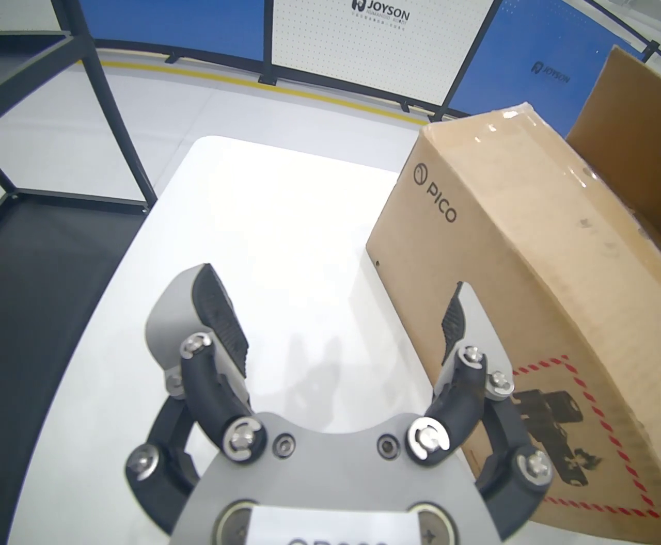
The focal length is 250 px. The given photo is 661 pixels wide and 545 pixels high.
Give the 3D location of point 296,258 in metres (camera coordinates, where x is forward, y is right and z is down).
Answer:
(0.311, -0.050, -0.018)

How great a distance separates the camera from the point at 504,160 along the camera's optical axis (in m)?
0.191

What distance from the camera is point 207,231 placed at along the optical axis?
30.4 cm

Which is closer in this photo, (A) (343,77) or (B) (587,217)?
(B) (587,217)

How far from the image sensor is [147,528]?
6.07 inches

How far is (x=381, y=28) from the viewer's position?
5.406ft

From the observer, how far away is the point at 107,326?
0.224 m

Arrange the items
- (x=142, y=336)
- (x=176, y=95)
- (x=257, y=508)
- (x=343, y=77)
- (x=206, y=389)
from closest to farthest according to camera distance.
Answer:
(x=257, y=508), (x=206, y=389), (x=142, y=336), (x=176, y=95), (x=343, y=77)

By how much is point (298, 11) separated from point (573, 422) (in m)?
2.391

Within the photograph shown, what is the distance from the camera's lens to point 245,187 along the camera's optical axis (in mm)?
356

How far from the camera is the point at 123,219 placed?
1.819 ft

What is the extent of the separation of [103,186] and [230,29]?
148.7 centimetres

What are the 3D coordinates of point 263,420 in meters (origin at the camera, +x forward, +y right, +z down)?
(0.064, -0.019, 0.039)

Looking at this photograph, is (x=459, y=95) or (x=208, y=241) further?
(x=459, y=95)

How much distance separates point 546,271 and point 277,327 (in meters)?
0.231

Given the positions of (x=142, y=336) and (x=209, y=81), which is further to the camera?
(x=209, y=81)

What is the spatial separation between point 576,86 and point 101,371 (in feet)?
10.633

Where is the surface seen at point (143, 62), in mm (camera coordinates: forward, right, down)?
(1678, -1439, -1564)

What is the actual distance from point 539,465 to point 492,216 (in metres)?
0.149

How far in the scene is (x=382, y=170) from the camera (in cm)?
44.3

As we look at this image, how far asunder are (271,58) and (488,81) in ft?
5.711

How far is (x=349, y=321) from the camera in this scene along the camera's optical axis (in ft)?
0.923

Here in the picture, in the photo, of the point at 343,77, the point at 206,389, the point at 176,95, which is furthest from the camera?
the point at 343,77
